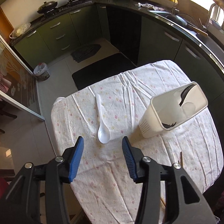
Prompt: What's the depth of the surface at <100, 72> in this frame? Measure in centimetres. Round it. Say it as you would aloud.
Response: one hundred twenty-eight centimetres

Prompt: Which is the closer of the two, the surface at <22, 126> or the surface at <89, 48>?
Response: the surface at <22, 126>

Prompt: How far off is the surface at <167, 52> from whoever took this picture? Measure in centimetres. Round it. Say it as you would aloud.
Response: sixty-five centimetres

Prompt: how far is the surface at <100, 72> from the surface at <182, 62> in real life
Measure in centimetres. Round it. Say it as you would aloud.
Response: ninety-eight centimetres

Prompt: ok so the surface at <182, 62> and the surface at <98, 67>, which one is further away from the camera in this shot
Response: the surface at <98, 67>

